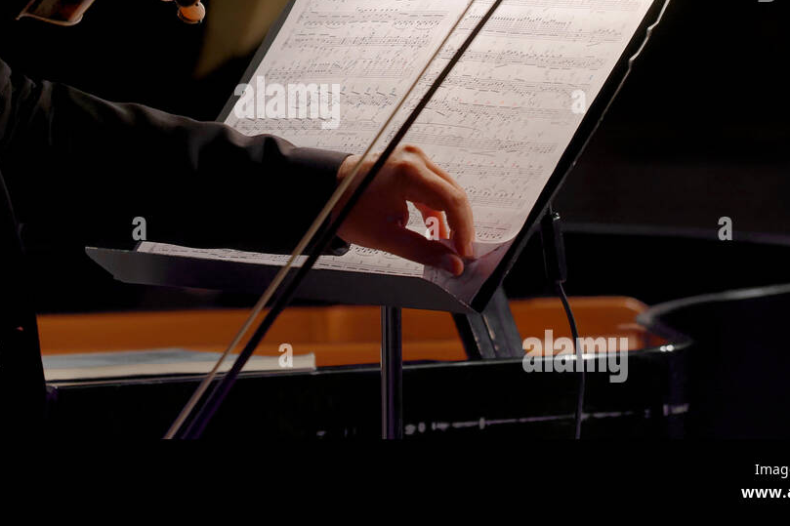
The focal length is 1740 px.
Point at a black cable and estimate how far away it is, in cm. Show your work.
Pixel: (575, 360)
Opposite edges: (562, 281), (582, 437)
Size in the image = √((582 - 562)² + (437 - 281)²) = 157 px
Real size ≈ 15.0 cm
Distance from the camera = focal length × real size / size in the image = 1740 × 15.0 / 157 = 166.2 cm
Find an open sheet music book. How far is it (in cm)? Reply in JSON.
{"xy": [477, 101], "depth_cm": 139.3}
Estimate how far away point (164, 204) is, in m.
1.454
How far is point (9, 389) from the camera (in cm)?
128.4
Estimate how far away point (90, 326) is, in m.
2.447
